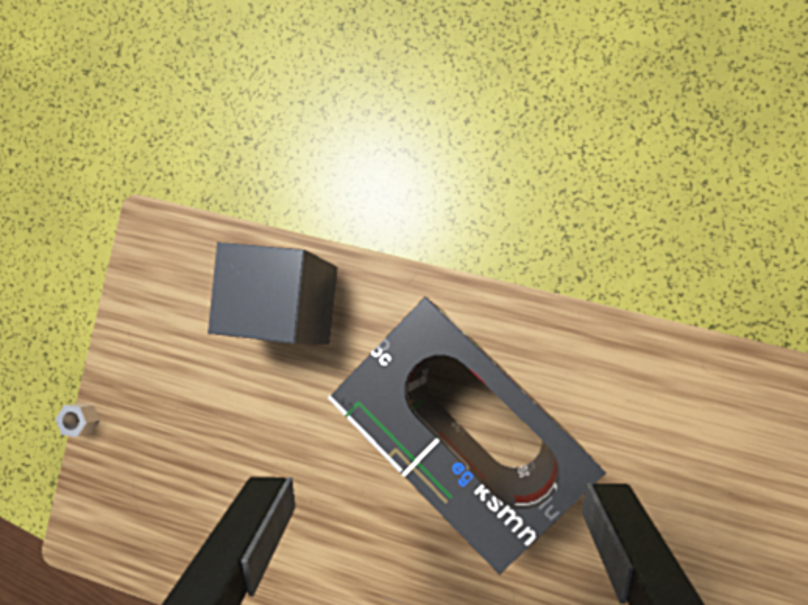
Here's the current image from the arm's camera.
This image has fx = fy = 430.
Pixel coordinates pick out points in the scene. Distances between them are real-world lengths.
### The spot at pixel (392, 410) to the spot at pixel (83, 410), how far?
~224 mm

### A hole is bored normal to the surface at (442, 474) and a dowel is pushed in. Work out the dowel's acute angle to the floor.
~90 degrees

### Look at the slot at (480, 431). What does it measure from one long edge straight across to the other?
~33 mm

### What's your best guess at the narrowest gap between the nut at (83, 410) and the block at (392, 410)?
~184 mm

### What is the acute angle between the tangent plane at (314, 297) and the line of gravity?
~0 degrees

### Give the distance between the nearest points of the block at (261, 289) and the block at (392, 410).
~35 mm

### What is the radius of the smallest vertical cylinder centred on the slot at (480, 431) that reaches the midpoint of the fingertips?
~16 mm

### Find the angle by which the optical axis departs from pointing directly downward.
~13 degrees

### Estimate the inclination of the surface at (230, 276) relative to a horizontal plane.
~0 degrees

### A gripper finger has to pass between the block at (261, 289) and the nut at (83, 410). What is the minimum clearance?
~123 mm

